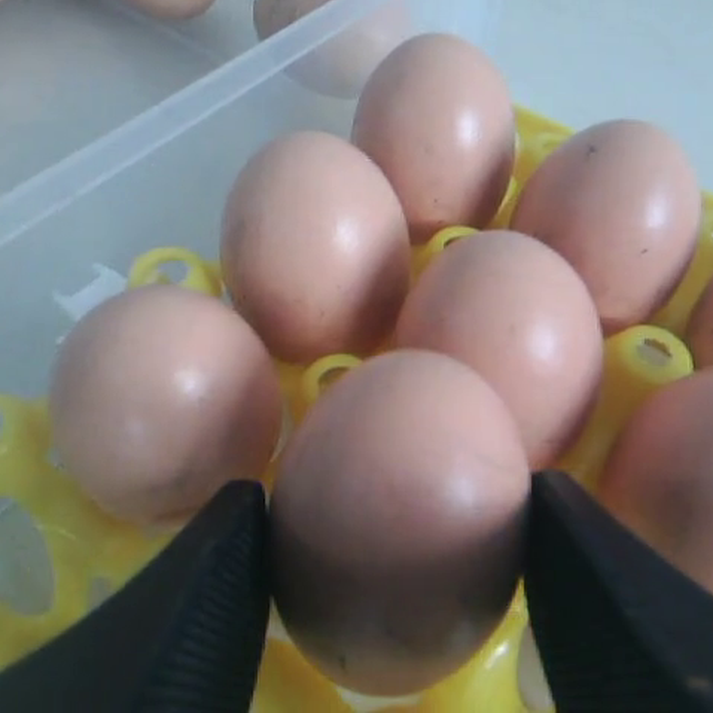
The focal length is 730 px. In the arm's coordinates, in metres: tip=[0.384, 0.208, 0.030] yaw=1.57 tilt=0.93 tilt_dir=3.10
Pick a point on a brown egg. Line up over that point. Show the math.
Brown egg: pixel (399, 469)
Where the gripper would land: (394, 533)
Offset right in the image ≈ -0.002 m
Offset up in the image ≈ -0.001 m
Image right, in the arm's axes = (cos(yaw), sin(yaw)) = (cos(1.57), sin(1.57)) = (0.001, 1.000)
Image up, in the arm's axes = (-sin(yaw), cos(yaw)) = (-1.000, 0.001)
Move = offset right × image right + offset up × image up = -0.002 × (0.001, 1.000) + (-0.001) × (-1.000, 0.001) = (0.001, -0.002) m
Goal = tip + move = (0.384, 0.208) + (0.001, -0.002) = (0.385, 0.206) m
Length of the move = √(0.001² + (-0.002)²) = 0.002 m
Lined up before moving (within 0.02 m)? 0.002 < 0.02, so yes
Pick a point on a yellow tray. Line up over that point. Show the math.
Yellow tray: pixel (622, 393)
Where the gripper would land: (394, 533)
Offset right in the image ≈ 0.047 m
Offset up in the image ≈ 0.033 m
Image right, in the arm's axes = (cos(yaw), sin(yaw)) = (cos(1.57), sin(1.57)) = (0.001, 1.000)
Image up, in the arm's axes = (-sin(yaw), cos(yaw)) = (-1.000, 0.001)
Move = offset right × image right + offset up × image up = 0.047 × (0.001, 1.000) + 0.033 × (-1.000, 0.001) = (-0.033, 0.047) m
Goal = tip + move = (0.384, 0.208) + (-0.033, 0.047) = (0.351, 0.255) m
Length of the move = √((-0.033)² + 0.047²) = 0.057 m
Lined up before moving (within 0.02 m)? 0.057 ≥ 0.02, so no
